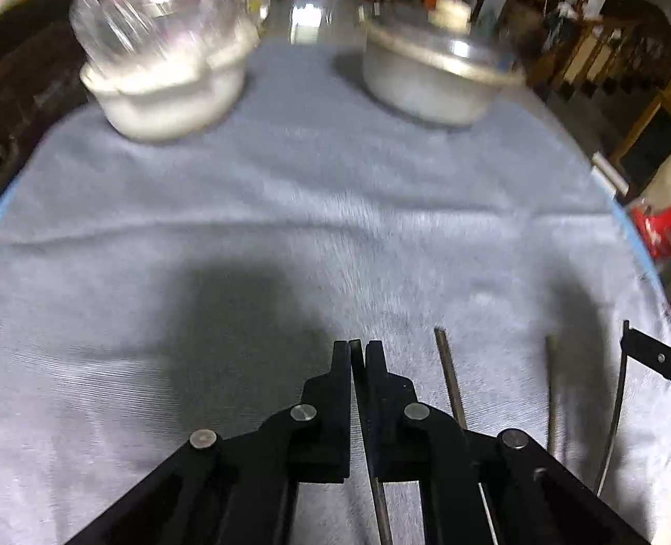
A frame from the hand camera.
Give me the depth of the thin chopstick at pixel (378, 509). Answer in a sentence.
Seen from the camera, the thin chopstick at pixel (378, 509) lies at a depth of 14.3 cm.
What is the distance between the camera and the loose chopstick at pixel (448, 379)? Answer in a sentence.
The image puts the loose chopstick at pixel (448, 379) at a depth of 18.9 cm.
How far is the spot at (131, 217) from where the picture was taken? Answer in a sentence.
Seen from the camera, the spot at (131, 217) lies at a depth of 21.5 cm.
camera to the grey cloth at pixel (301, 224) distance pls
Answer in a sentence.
The camera depth at the grey cloth at pixel (301, 224) is 23.5 cm.
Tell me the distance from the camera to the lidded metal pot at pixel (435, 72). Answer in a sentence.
The distance between the camera and the lidded metal pot at pixel (435, 72) comes out to 27.2 cm.
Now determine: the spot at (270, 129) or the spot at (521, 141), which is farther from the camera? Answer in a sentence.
Checking the spot at (270, 129) against the spot at (521, 141), the farther from the camera turns out to be the spot at (521, 141).
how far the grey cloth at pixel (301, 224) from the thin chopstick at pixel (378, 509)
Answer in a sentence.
The estimated distance from the thin chopstick at pixel (378, 509) to the grey cloth at pixel (301, 224) is 19.9 cm.
